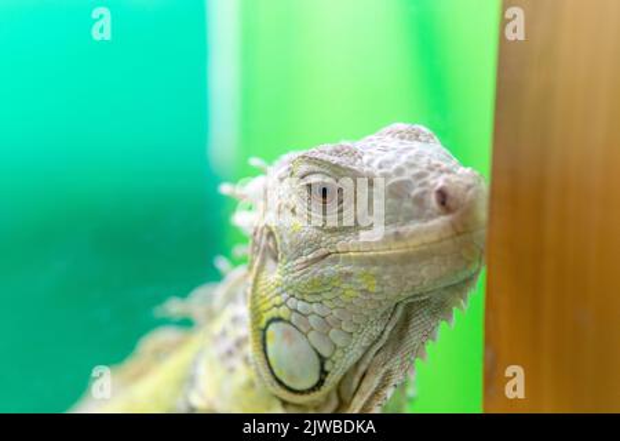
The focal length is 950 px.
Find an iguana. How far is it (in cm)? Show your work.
Position in the image: (321, 287)
Edges: (84, 411), (473, 171)
Size in the image = sqrt((473 - 84)**2 + (411 - 171)**2) = 457 px
Physical size ~ 13.5 cm
Depth = focal length * physical size / size in the image = 950 * 13.5 / 457 = 28.1 cm
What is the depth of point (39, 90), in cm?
31.8
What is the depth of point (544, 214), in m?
0.255
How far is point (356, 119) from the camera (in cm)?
29.7
